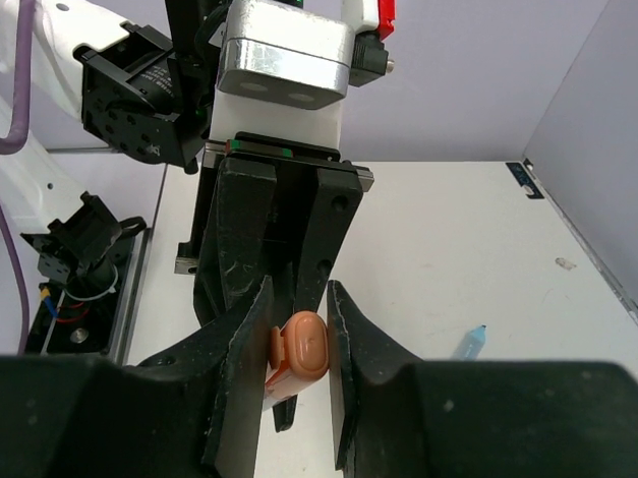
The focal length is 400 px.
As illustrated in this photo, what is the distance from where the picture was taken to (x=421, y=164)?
30.73 inches

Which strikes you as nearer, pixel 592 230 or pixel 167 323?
pixel 167 323

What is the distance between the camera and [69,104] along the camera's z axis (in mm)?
259

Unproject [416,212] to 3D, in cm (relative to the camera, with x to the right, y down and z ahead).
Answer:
(16.8, -4.6, 68.9)

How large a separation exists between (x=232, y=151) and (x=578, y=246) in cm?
69.6

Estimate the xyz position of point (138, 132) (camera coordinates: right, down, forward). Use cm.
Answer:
(-11.3, -6.7, 25.0)

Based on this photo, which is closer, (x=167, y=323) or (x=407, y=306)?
(x=167, y=323)

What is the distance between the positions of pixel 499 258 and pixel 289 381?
58.4cm

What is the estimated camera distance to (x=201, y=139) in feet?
0.86

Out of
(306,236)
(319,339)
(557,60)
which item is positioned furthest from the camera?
(557,60)

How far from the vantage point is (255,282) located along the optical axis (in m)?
0.18

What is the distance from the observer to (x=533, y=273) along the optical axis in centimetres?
61.9

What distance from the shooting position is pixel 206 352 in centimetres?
8.0

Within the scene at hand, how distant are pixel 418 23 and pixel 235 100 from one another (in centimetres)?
58.9

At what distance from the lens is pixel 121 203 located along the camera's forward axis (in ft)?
2.11

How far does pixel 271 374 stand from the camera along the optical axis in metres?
0.13

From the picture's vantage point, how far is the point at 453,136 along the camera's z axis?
80.7 cm

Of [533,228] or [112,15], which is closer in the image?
[112,15]

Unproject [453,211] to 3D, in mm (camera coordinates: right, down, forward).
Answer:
(235, -49, 698)

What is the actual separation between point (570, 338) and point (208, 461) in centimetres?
61.2

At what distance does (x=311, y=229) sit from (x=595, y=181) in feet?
2.30

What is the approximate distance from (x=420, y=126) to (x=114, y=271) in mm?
597

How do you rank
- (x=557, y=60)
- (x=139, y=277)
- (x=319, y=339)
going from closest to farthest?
(x=319, y=339), (x=139, y=277), (x=557, y=60)
